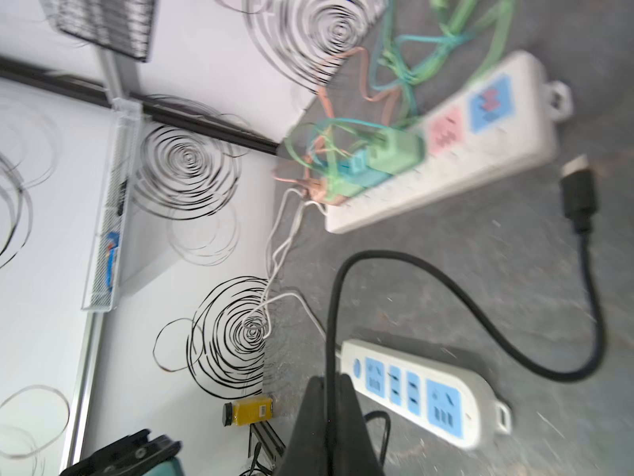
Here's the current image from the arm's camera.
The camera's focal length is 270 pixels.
In the real scene, point (512, 313) and point (99, 257) are separated by 736 millimetres, point to point.
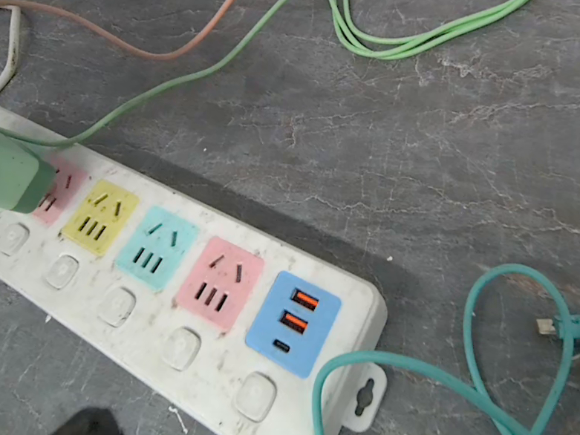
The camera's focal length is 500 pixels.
In the real scene, point (560, 321) and point (454, 256) are separated by 54 millimetres, point to point.
